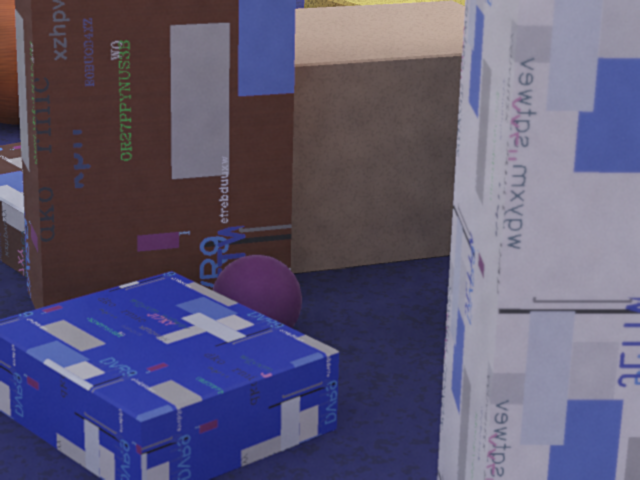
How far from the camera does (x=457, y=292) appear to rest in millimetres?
380

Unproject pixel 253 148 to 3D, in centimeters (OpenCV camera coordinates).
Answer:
(-2.3, -3.2, 52.7)

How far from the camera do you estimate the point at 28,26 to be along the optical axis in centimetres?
49.6

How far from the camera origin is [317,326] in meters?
0.536

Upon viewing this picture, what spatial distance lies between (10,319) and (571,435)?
0.659ft

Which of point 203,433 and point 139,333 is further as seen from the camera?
point 139,333

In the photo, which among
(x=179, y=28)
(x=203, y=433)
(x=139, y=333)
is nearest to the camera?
(x=203, y=433)

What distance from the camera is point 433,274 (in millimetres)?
586

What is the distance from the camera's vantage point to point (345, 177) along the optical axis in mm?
575

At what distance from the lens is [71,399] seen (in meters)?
0.432

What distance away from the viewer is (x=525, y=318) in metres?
0.324

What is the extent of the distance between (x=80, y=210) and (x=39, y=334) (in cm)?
6.9

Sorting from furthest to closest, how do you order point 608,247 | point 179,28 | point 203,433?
point 179,28, point 203,433, point 608,247

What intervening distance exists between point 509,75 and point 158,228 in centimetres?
23.7

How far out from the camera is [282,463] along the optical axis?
0.441m

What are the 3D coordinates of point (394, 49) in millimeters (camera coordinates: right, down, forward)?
(28, -72, 579)

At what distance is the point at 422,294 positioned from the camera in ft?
1.858

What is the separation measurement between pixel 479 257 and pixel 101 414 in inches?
5.12

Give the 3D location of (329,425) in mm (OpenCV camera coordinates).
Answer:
(3, 56, 458)

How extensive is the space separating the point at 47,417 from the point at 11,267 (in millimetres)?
145

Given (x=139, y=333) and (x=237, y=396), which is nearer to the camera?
(x=237, y=396)

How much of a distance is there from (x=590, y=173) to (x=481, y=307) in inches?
1.81
